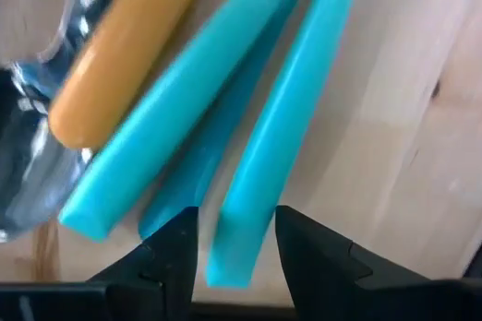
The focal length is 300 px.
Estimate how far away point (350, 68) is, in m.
0.10
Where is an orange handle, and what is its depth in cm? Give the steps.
Location: (114, 64)
Endpoints: (86, 46), (143, 81)
Size in the image = sqrt((143 - 86)**2 + (81 - 46)**2) = 67 px
Real size ~ 1.8 cm
Distance = focal length * real size / size in the image = 300 * 1.8 / 67 = 8.1 cm
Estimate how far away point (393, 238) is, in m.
0.12
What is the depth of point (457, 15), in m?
0.10
